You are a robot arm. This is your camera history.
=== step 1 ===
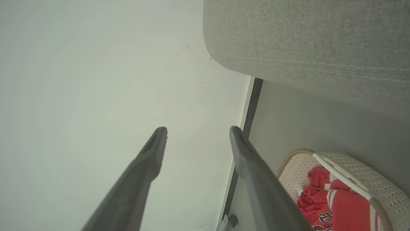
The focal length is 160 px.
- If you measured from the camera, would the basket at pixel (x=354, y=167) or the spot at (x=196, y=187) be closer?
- The nearer one is the basket at pixel (x=354, y=167).
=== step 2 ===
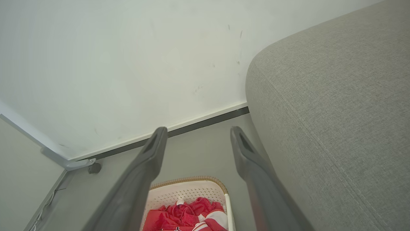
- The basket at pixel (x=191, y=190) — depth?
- Around 452 millimeters.
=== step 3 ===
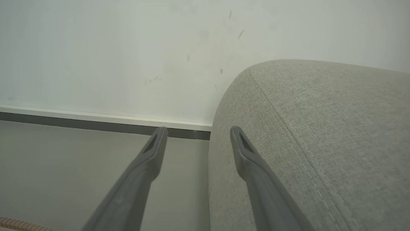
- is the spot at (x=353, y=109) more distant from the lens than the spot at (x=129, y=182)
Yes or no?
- yes
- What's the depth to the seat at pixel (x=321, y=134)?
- It's roughly 105 millimeters from the lens.
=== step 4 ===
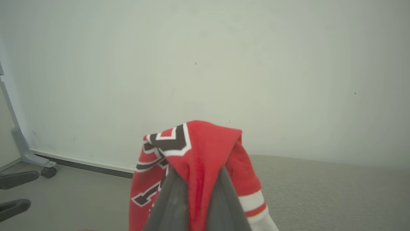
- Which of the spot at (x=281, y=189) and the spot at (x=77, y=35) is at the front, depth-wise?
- The spot at (x=281, y=189) is nearer.
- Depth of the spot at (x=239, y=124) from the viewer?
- Somewhere near 602 millimeters.
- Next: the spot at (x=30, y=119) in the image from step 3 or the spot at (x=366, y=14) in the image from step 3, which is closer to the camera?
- The spot at (x=366, y=14) in the image from step 3 sits closer.
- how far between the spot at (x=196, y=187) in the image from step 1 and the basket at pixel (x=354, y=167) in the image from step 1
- Around 695 millimeters, point to point.
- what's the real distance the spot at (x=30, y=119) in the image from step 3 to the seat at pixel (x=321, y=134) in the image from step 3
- Around 754 millimeters, point to point.
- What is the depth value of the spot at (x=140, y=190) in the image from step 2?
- It's 68 millimeters away.
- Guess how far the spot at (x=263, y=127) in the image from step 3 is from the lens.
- It's roughly 141 millimeters from the lens.
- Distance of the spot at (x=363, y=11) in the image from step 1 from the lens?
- Looks like 95 millimeters.
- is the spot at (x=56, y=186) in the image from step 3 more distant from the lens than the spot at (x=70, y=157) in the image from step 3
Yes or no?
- no
